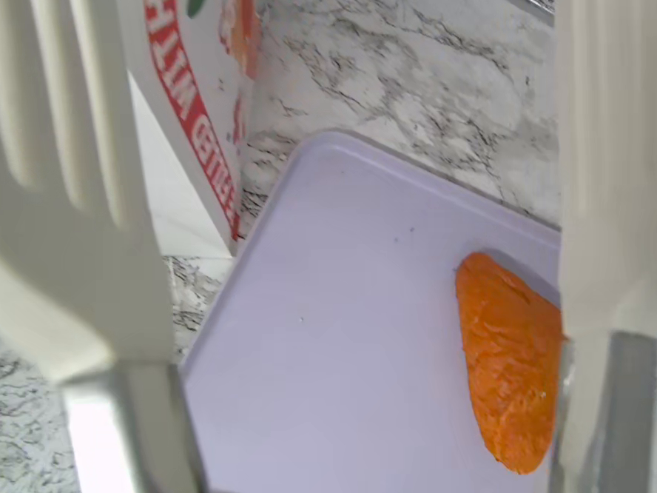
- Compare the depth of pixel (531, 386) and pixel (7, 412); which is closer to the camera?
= pixel (531, 386)
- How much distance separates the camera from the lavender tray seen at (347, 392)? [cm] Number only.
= 35.0
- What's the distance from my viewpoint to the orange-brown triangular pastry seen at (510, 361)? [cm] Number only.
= 31.3
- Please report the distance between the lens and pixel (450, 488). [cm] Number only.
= 32.5
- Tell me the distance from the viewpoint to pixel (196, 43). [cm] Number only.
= 27.0
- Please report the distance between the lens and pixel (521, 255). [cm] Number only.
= 38.0
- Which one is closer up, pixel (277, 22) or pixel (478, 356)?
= pixel (478, 356)
